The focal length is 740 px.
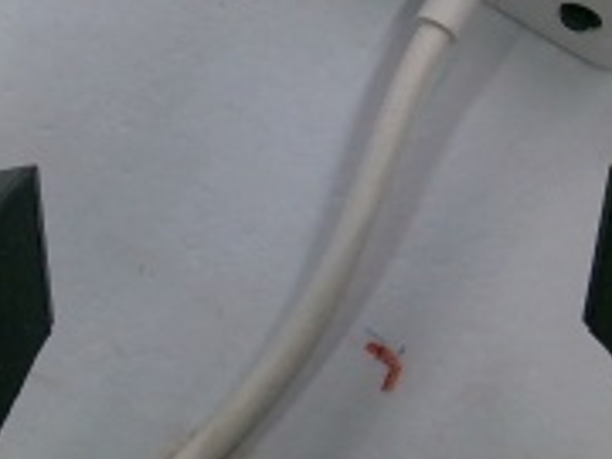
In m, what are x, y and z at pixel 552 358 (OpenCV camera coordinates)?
(0.054, 0.028, 0.167)

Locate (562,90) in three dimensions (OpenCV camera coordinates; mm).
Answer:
(58, -32, 171)

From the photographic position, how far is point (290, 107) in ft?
0.55

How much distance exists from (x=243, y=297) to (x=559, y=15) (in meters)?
0.09

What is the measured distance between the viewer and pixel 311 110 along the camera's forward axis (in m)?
0.17

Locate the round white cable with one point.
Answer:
[334,287]

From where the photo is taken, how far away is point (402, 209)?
0.17 m

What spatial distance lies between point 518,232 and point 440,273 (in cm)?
2.0

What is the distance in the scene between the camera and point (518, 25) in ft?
0.56

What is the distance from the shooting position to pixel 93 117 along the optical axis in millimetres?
164

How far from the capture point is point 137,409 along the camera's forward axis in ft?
0.53

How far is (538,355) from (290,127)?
0.07 m

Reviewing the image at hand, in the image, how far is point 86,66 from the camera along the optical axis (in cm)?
16.5

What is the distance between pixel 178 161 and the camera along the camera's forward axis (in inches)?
6.49

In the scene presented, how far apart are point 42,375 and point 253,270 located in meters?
0.05
